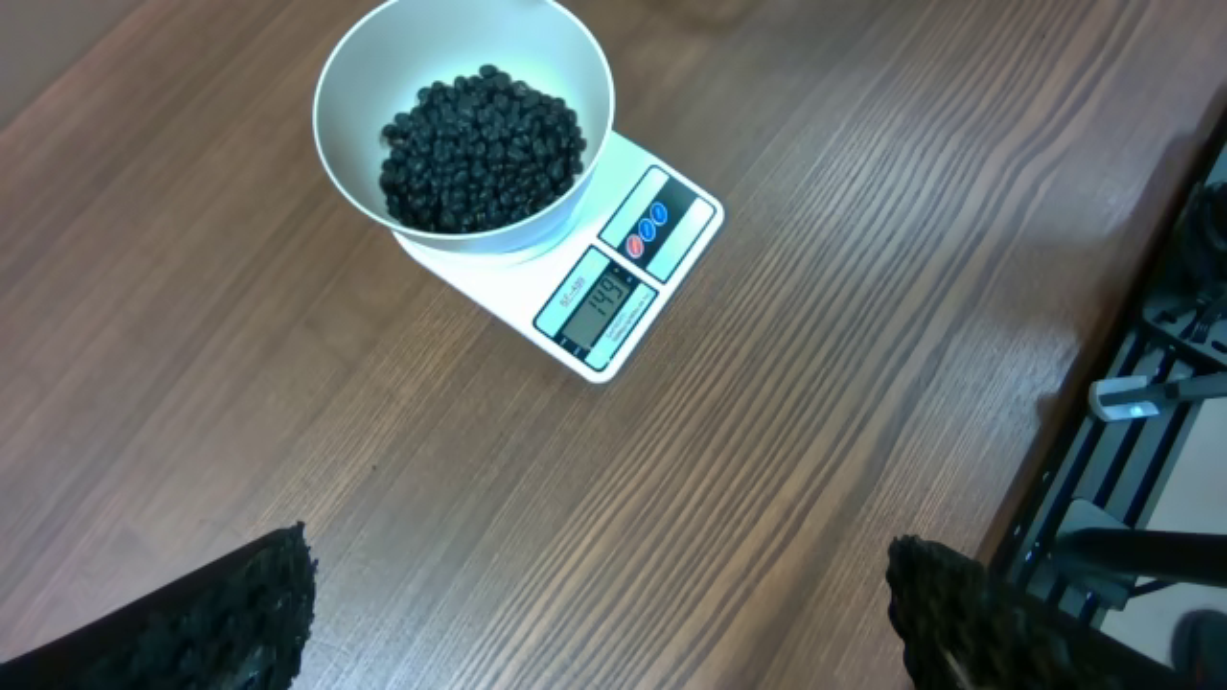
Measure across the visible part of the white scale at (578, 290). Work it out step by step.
Actual span ≈ 15.0 cm
Edge pixels: (499, 316), (624, 139)
Span in pixels = sqrt((624 - 499)^2 + (316 - 139)^2) = 217 px
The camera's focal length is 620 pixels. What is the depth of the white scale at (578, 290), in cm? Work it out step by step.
Distance from the camera = focal length * actual span / span in pixels = 620 * 15.0 / 217 = 42.9 cm
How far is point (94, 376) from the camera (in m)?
0.408
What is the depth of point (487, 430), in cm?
40.3
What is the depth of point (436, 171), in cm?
38.3
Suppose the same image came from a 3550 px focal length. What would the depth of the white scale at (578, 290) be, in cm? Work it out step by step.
Distance from the camera = focal length * actual span / span in pixels = 3550 * 15.0 / 217 = 245.4 cm
